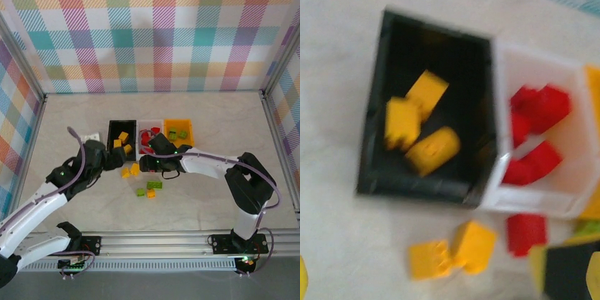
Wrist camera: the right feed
Prompt: Determine the axial distance between the fingertips and the white bin @ (534, 201).
A: 7.1 inches
B: 3.8 inches
Response: A

Prompt: Which way is the white bin @ (534, 201) from the gripper, left or right?
A: left
B: right
Response: B

